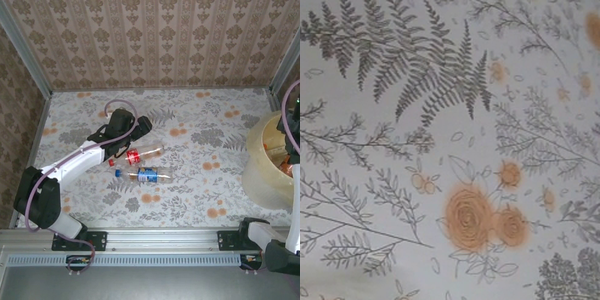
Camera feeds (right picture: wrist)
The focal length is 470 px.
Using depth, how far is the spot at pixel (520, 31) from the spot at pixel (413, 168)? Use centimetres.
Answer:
Around 17.4 centimetres.
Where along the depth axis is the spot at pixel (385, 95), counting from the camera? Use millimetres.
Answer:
Around 301 millimetres.
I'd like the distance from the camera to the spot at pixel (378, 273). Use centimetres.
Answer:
Around 26.7 centimetres.
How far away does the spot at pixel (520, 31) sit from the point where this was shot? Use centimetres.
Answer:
Around 41.0 centimetres.
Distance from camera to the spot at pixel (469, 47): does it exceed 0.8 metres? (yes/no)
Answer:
No.
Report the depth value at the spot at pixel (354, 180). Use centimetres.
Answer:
Around 27.1 centimetres.
